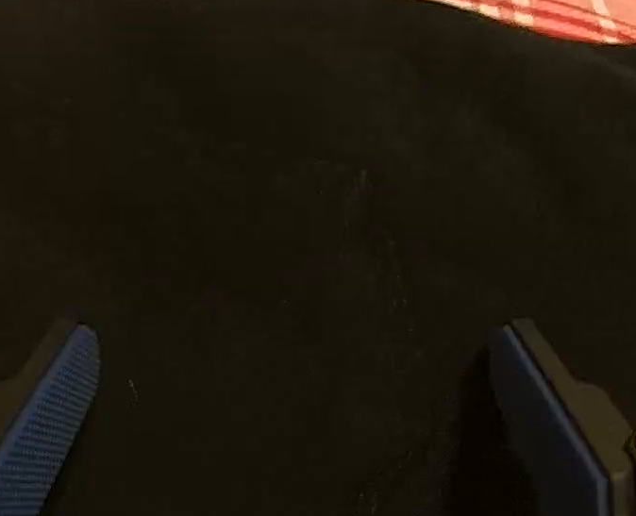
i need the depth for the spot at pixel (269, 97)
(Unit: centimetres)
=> 13.5 cm
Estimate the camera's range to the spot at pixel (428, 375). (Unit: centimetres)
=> 11.3 cm
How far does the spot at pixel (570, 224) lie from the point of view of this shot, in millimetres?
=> 126 mm
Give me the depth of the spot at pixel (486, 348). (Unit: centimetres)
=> 11.6 cm
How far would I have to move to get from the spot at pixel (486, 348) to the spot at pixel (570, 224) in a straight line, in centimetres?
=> 3.7 cm
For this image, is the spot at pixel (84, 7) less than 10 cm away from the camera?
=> no
